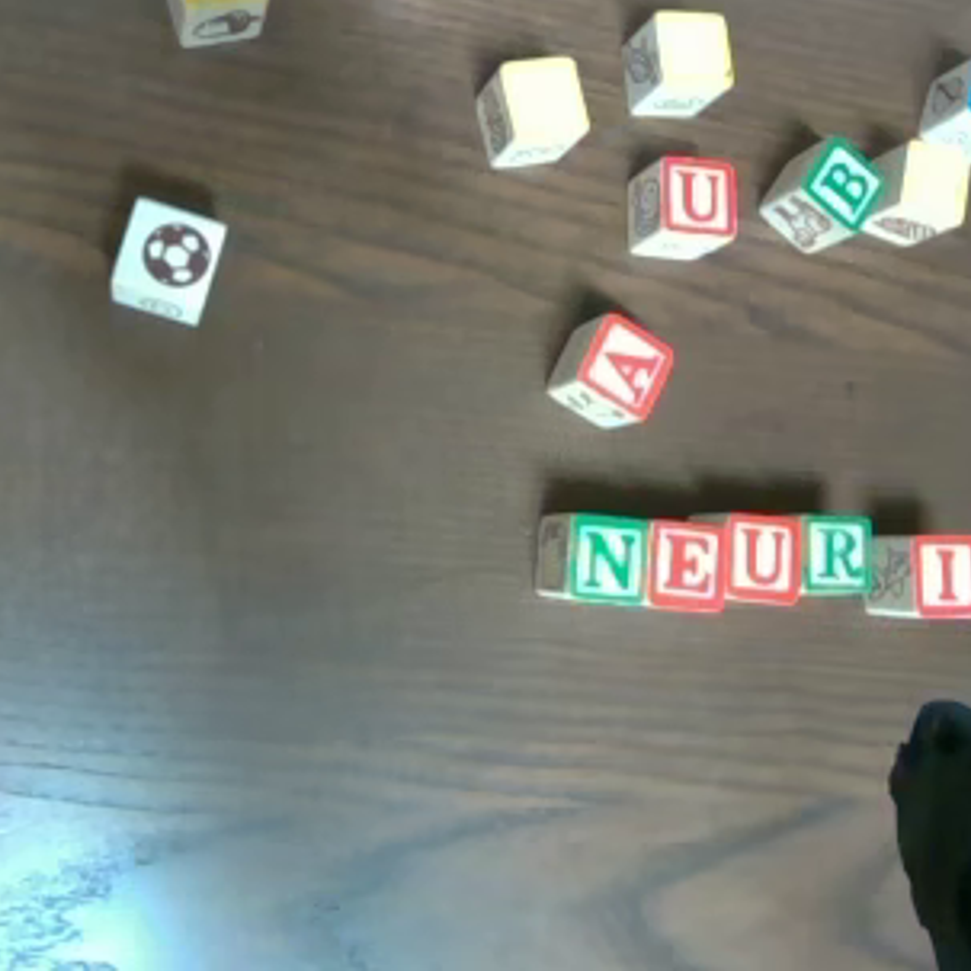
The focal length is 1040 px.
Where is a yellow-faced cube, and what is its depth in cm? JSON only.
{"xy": [530, 104], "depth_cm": 37.5}
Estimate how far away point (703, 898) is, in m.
0.381
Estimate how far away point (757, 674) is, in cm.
39.9
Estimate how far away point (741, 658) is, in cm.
39.9
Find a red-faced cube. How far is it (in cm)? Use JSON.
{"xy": [687, 187], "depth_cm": 38.7}
